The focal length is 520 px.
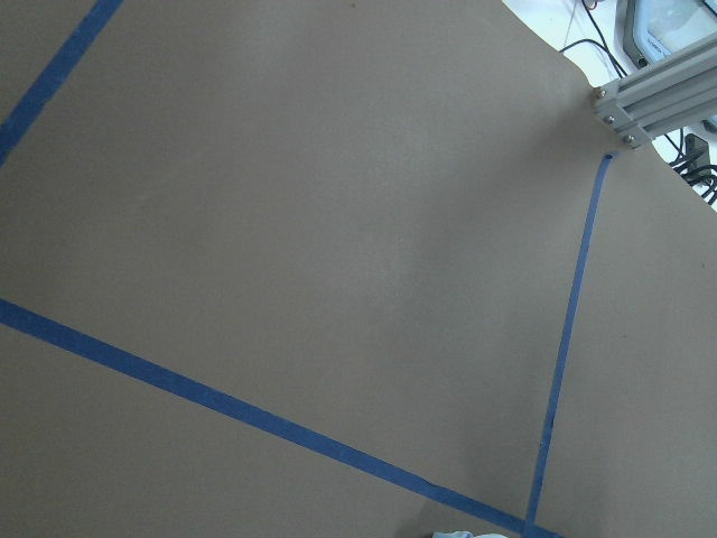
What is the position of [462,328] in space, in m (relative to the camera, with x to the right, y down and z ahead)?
(0.074, 0.041, 0.374)

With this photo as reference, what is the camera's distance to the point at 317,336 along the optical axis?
1.034 ft

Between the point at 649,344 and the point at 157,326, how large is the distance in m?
0.435

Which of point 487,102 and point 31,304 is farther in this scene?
point 487,102

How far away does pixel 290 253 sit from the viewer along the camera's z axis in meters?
0.315

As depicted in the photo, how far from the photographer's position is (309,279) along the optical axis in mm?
319

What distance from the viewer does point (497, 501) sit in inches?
14.36

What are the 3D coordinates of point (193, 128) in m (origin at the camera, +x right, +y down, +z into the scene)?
(-0.095, -0.082, 0.297)

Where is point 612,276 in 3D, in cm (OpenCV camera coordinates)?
(23.0, 0.4, 47.4)

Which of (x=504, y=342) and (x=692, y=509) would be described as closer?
(x=504, y=342)

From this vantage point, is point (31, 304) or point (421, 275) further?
point (421, 275)

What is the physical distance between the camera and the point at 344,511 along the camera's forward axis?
30.5 centimetres

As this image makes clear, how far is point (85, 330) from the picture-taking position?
25.3cm

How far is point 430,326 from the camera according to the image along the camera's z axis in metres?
0.360

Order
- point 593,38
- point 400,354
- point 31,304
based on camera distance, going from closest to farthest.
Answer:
point 31,304, point 400,354, point 593,38

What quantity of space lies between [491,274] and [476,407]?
100 millimetres

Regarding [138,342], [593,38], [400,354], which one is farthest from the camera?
[593,38]

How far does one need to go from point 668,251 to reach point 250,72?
1.458 ft

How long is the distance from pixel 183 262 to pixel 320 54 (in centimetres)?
17.2

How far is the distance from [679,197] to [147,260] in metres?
0.539

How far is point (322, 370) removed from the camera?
313 mm

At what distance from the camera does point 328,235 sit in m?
0.331

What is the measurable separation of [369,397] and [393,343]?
0.039m
